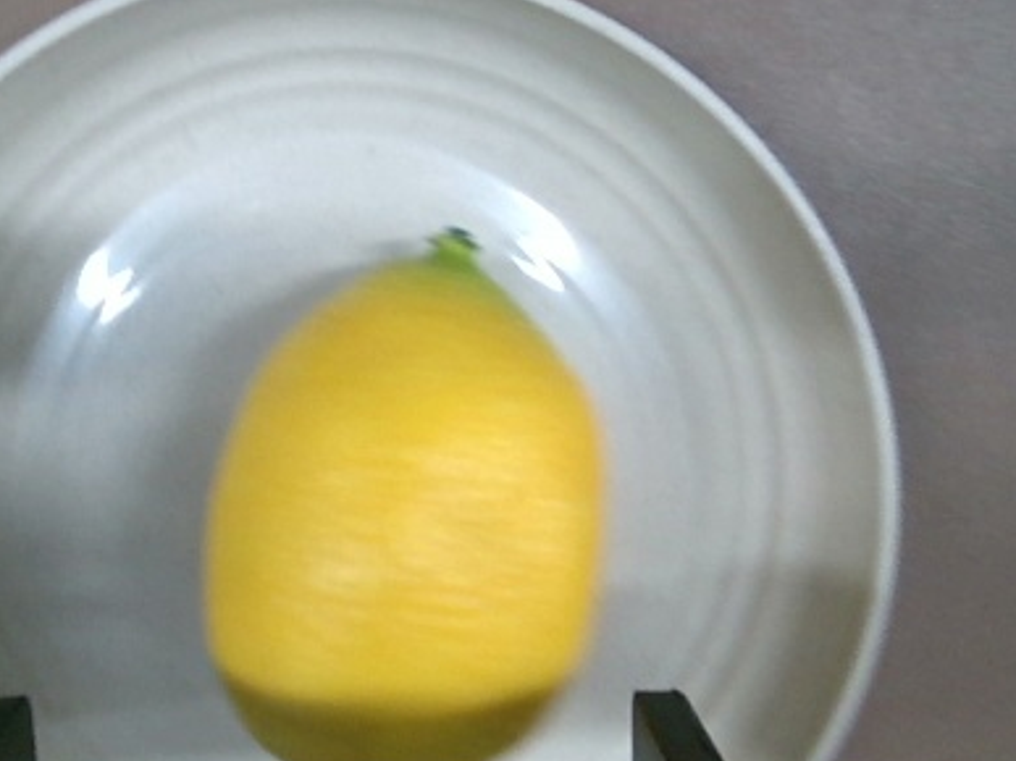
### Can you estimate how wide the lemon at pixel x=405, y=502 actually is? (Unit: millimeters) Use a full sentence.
To fit around the lemon at pixel x=405, y=502, the fingers should spread 63 millimeters.

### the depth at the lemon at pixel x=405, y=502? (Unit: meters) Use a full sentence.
From the lens, the lemon at pixel x=405, y=502 is about 0.130 meters away.

